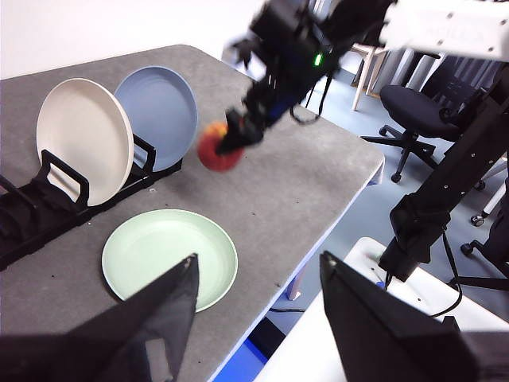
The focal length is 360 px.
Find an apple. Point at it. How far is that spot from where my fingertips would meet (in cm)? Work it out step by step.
Where the fingertips would meet: at (260, 264), depth ≈ 13.3 cm
Apple: at (211, 138), depth ≈ 55.8 cm
Ahead = object depth - fingertip depth = 55.8 - 13.3 = 42.5 cm
Right of the fingertips ≈ -7.6 cm
Down from the fingertips ≈ -10.8 cm
Distance = sqrt(ahead^2 + right^2 + down^2) = sqrt(42.5^2 + (-7.6)^2 + (-10.8)^2) = 44.5 cm
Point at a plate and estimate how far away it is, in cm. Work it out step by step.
Pixel: (153, 242)
Edges: (104, 247), (236, 268)
Span in pixels = sqrt((236 - 104)^2 + (268 - 247)^2) = 134 px
True span ≈ 20.1 cm
Distance = focal length * true span / span in pixels = 360 * 20.1 / 134 = 54.0 cm
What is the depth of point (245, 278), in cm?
58.7
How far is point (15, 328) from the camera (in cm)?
44.9
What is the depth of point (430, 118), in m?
2.213
